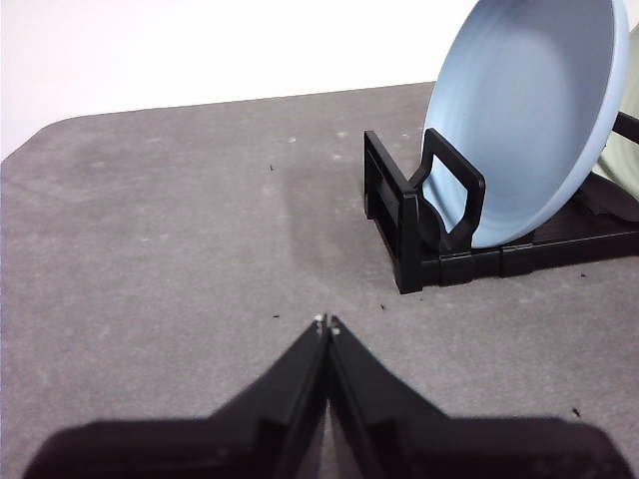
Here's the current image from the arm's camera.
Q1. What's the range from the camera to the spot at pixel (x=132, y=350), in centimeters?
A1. I'd say 28.6 cm.

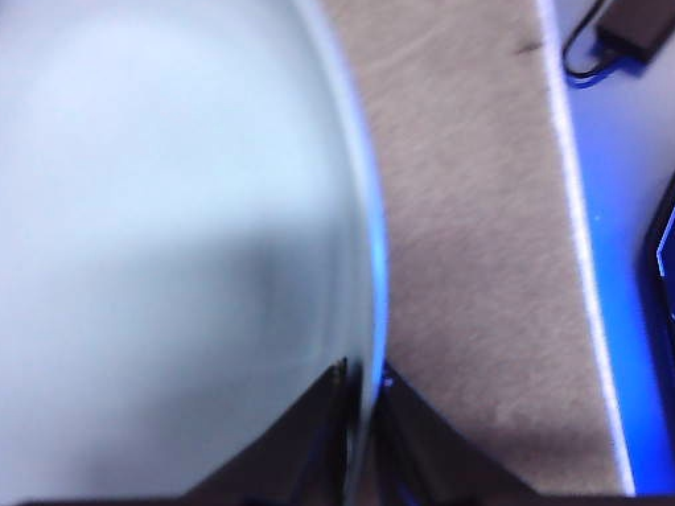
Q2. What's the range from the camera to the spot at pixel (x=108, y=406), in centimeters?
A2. I'd say 19.5 cm.

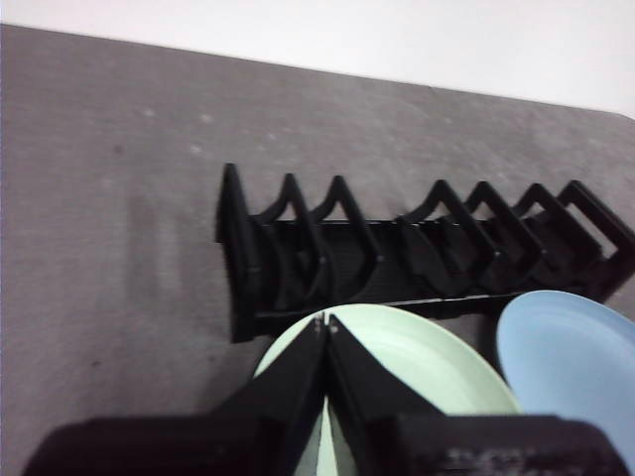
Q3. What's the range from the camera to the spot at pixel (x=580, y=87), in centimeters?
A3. I'd say 93.7 cm.

